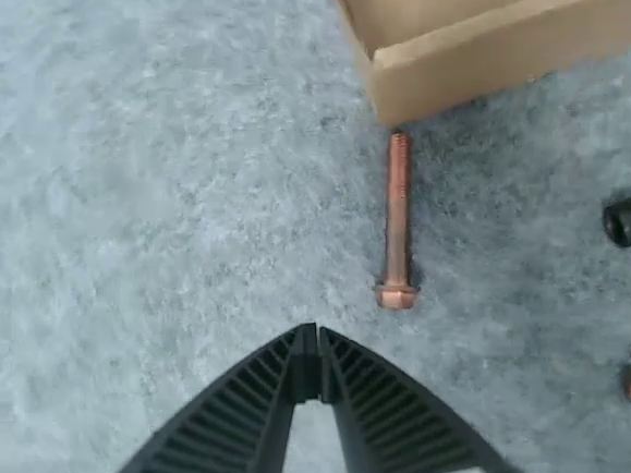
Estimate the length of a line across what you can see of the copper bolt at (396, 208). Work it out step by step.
True size: about 7.6 cm
Edges: (396, 133), (396, 308)
Size in pixels = 308 - 133 = 175 px
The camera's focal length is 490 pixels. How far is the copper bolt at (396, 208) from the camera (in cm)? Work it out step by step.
Depth = focal length * true size / size in pixels = 490 * 7.6 / 175 = 21.3 cm
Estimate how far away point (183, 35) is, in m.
0.23
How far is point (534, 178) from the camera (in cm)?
21.2
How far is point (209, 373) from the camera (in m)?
0.23
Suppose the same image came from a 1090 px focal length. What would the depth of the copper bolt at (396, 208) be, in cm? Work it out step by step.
Depth = focal length * true size / size in pixels = 1090 * 7.6 / 175 = 47.3 cm
